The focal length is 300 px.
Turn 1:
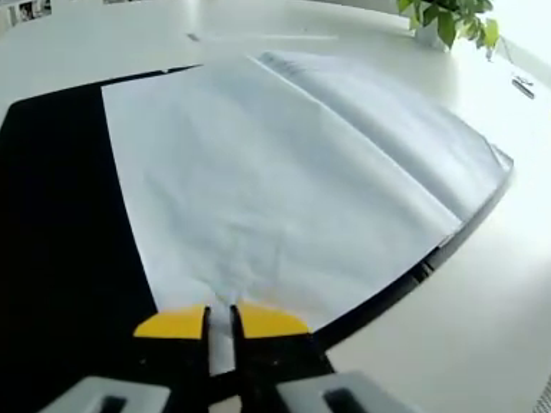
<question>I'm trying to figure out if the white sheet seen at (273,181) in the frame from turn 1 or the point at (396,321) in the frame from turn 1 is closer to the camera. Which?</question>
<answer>the point at (396,321) in the frame from turn 1</answer>
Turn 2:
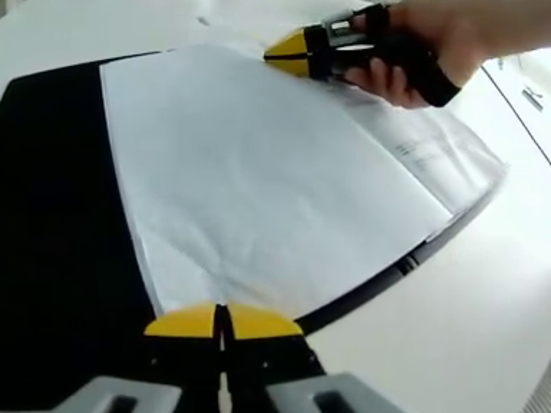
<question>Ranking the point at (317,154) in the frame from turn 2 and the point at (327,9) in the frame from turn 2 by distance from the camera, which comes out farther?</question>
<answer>the point at (327,9) in the frame from turn 2</answer>
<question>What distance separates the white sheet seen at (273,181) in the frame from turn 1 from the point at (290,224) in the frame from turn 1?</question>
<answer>3.6 cm</answer>
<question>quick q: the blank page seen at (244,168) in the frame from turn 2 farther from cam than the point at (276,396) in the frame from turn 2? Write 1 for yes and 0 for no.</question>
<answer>1</answer>
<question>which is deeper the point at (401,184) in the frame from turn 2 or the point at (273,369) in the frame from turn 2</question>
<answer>the point at (401,184) in the frame from turn 2</answer>
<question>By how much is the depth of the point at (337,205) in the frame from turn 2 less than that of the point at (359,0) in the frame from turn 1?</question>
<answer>223.4 cm</answer>
